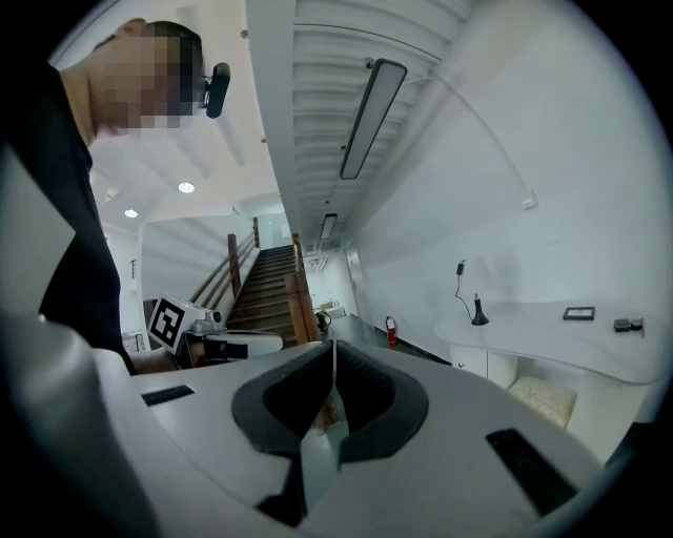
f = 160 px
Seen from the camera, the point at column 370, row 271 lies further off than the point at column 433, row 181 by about 1.9m.
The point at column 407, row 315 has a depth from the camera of 2.1m.
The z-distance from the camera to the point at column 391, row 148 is 1.6m.
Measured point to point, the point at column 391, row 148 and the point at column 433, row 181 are 0.8m apart.
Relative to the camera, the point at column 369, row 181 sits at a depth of 2.3m.
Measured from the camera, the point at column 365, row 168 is 2.0m away.
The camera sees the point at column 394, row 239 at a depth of 2.0m.
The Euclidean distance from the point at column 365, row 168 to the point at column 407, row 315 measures 2.1m.
